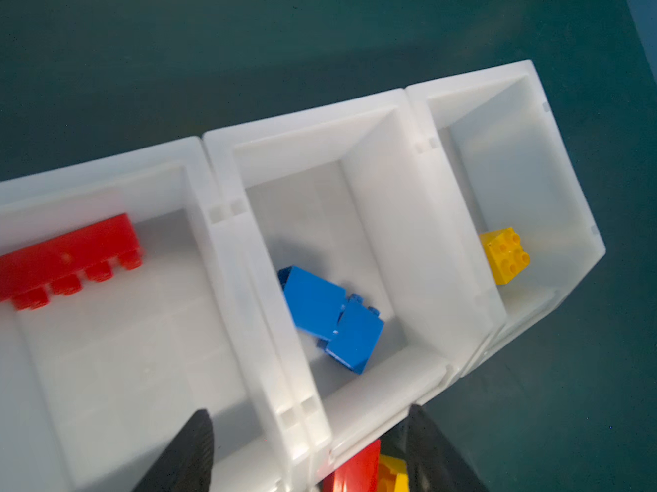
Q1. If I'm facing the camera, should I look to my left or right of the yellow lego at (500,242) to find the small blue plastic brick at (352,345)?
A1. right

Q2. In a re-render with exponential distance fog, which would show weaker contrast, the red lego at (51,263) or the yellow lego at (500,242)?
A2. the yellow lego

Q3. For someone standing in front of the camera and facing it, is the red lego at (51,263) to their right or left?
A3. right

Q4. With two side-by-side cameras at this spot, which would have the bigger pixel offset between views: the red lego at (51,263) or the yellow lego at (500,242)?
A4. the red lego

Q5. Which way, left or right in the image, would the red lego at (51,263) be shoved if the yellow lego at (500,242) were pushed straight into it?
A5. left

